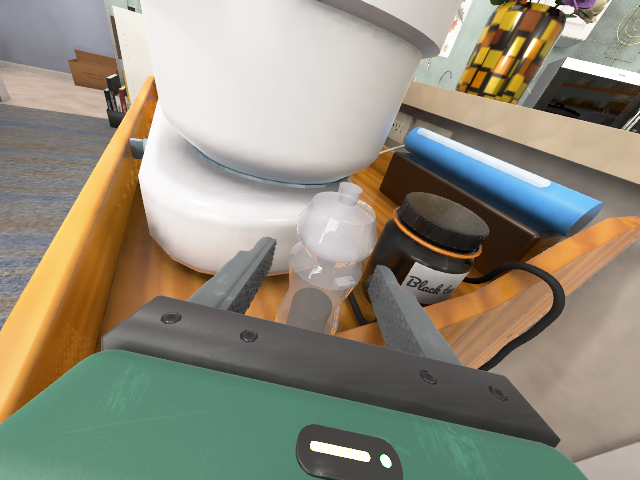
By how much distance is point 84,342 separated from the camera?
15.7cm

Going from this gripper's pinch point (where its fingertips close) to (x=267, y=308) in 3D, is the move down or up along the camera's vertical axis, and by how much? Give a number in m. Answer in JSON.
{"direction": "down", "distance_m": 0.046}

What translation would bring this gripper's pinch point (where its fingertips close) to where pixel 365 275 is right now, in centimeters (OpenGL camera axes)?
(4.8, -2.0, -8.4)

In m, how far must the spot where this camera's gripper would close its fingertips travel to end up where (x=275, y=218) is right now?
0.061

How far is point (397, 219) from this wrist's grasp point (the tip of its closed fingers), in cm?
8.9

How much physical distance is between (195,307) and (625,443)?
605 millimetres

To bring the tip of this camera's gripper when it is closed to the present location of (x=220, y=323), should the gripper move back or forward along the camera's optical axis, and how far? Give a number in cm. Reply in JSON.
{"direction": "back", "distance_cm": 11.9}

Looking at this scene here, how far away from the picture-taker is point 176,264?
24.7 centimetres

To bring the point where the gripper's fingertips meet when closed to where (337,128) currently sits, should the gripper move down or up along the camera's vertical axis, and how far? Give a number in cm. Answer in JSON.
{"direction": "up", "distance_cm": 11.2}

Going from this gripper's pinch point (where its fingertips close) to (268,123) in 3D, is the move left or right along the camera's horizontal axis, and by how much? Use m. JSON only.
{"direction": "left", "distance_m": 0.042}

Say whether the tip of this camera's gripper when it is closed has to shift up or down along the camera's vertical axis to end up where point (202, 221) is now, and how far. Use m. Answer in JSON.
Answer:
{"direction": "up", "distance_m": 0.035}

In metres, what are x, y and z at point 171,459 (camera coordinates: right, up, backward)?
(-0.022, -0.033, -0.036)

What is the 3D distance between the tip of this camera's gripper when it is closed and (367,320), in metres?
0.100

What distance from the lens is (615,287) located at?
34.0 centimetres

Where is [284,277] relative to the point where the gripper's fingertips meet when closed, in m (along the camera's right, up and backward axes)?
(-0.042, -0.022, -0.084)

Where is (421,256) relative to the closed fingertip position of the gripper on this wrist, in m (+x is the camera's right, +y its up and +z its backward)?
(0.085, 0.006, -0.023)

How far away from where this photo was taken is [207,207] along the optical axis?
0.633 ft

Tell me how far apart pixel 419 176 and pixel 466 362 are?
1.031ft

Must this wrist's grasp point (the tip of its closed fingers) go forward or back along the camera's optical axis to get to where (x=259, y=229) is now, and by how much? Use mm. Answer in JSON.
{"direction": "forward", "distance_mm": 21}

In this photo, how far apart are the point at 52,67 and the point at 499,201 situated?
198.62 inches
